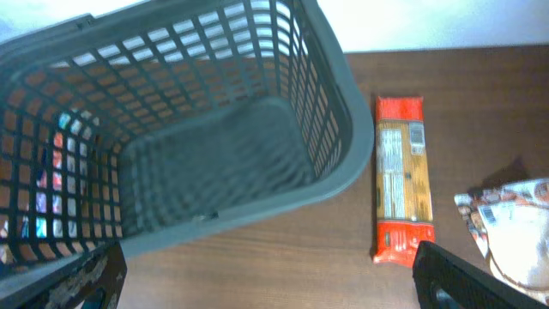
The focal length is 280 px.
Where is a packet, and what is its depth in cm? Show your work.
Location: (405, 210)
Opposite edges: (403, 264), (406, 98)
Size in the image = √((406 − 403)² + (264 − 98)²) = 166 px
True size ≈ 29.5 cm
Depth = focal length × true size / size in the image = 280 × 29.5 / 166 = 49.8 cm
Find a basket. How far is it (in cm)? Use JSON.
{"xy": [187, 128], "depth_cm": 56.1}
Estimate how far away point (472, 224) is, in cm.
45.7
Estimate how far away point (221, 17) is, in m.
0.381
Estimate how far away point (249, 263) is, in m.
0.487
